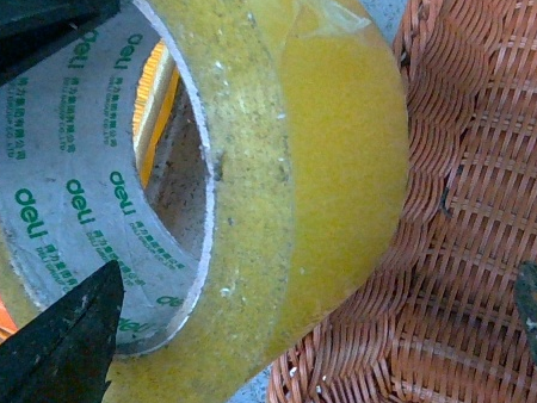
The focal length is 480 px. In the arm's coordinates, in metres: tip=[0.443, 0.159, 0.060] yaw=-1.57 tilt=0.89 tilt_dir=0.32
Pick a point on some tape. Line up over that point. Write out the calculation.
Tape: pixel (281, 221)
Where the gripper would land: (306, 272)
Error right in the image ~ 0.005 m, ignoring height (the point only appears left of the landing spot because of the viewpoint)
Error up in the image ~ 0.006 m
Image right, in the arm's axes = (cos(yaw), sin(yaw)) = (cos(-1.57), sin(-1.57)) = (0.001, -1.000)
Image up, in the arm's axes = (-sin(yaw), cos(yaw)) = (1.000, 0.001)
Move = error right * image right + error up * image up = 0.005 * (0.001, -1.000) + 0.006 * (1.000, 0.001) = (0.006, -0.005) m
Target = tip + move = (0.443, 0.159) + (0.006, -0.005) = (0.449, 0.154) m
Distance to move = sqrt(0.006**2 + (-0.005)**2) = 0.008 m
Lined up before moving (within 0.02 m)? 0.008 < 0.02, so yes
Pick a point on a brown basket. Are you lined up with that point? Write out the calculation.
Brown basket: pixel (526, 70)
Where the gripper would land: (306, 272)
Error right in the image ~ 0.072 m
Error up in the image ~ 0.105 m
Image right, in the arm's axes = (cos(yaw), sin(yaw)) = (cos(-1.57), sin(-1.57)) = (0.001, -1.000)
Image up, in the arm's axes = (-sin(yaw), cos(yaw)) = (1.000, 0.001)
Move = error right * image right + error up * image up = 0.072 * (0.001, -1.000) + 0.105 * (1.000, 0.001) = (0.105, -0.072) m
Target = tip + move = (0.443, 0.159) + (0.105, -0.072) = (0.548, 0.087) m
Distance to move = sqrt(0.105**2 + (-0.072)**2) = 0.127 m
Lined up (within 0.02 m)? 0.127 >= 0.02, so no
